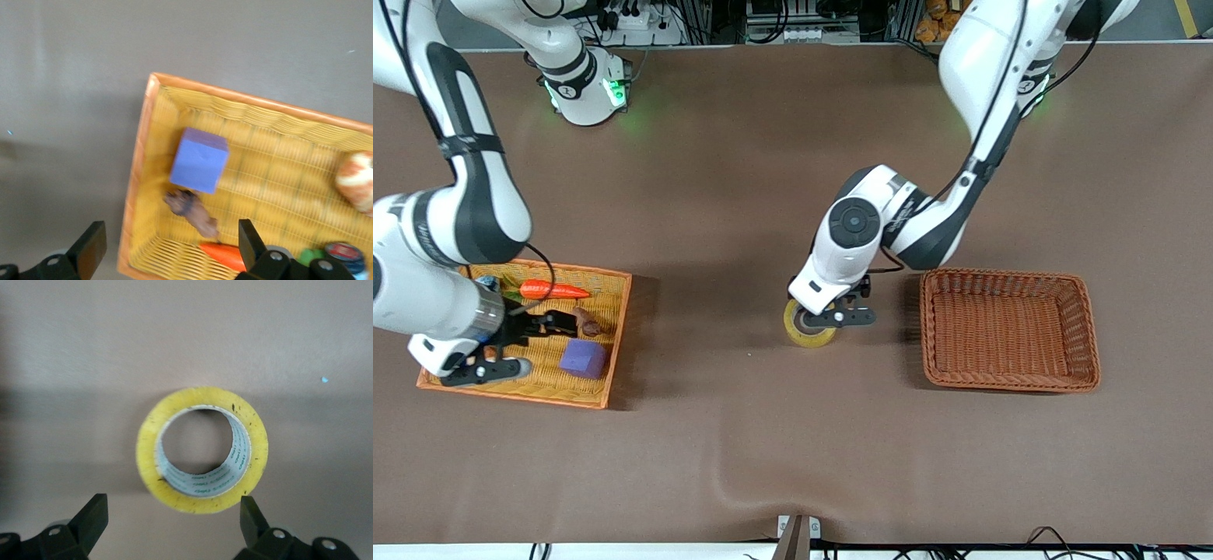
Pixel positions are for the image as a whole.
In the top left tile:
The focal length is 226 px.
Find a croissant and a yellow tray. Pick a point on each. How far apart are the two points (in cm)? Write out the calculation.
Croissant: pixel (357, 180), depth ≈ 28.1 cm
Yellow tray: pixel (139, 174), depth ≈ 28.9 cm
Gap in the image plane ≈ 27.5 cm
Depth gap = 28.9 − 28.1 = 0.8 cm
Distance = √(gap in the image plane² + depth gap²) = √(27.5² + 0.8²) = 27.5 cm
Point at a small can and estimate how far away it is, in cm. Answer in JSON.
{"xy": [343, 254], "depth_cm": 31.2}
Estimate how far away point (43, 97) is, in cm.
36.6
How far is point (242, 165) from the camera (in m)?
0.336
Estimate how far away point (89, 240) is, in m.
0.124
